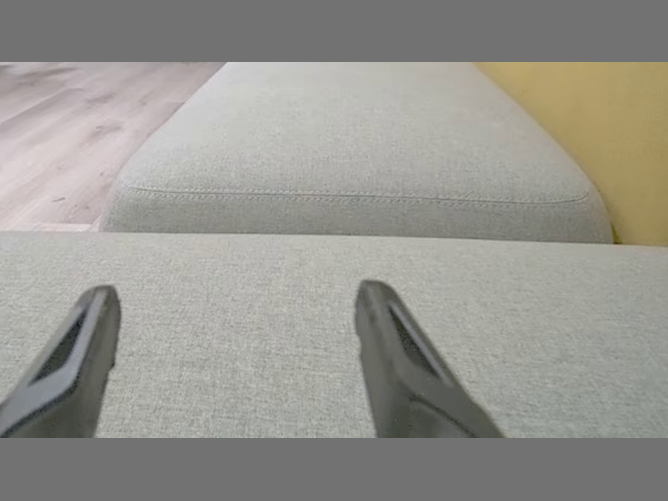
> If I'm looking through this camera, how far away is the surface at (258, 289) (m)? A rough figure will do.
0.35 metres
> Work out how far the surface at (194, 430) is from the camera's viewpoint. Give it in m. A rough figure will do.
0.24 metres
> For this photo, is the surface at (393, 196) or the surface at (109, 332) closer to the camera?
the surface at (109, 332)
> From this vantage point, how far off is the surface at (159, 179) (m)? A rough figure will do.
0.64 metres
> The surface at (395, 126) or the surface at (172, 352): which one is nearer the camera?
the surface at (172, 352)
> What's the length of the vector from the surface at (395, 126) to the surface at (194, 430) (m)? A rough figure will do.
0.56 metres
